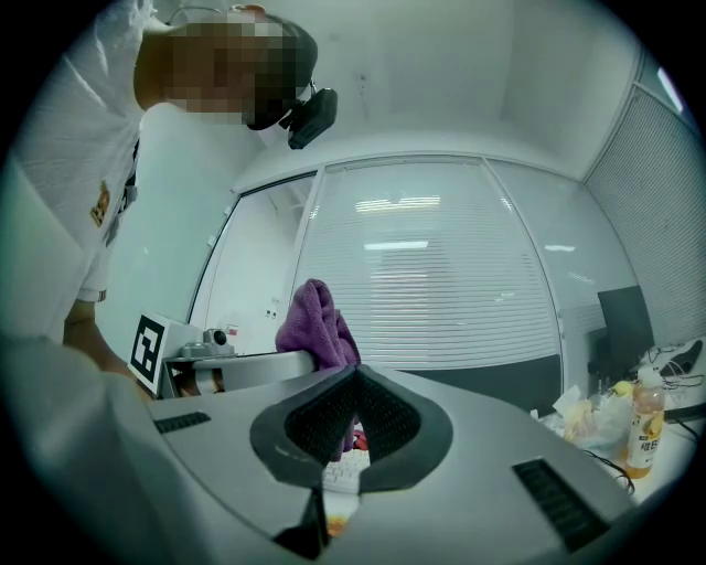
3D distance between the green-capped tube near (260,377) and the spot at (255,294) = Not in this picture.
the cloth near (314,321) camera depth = 117 millimetres.
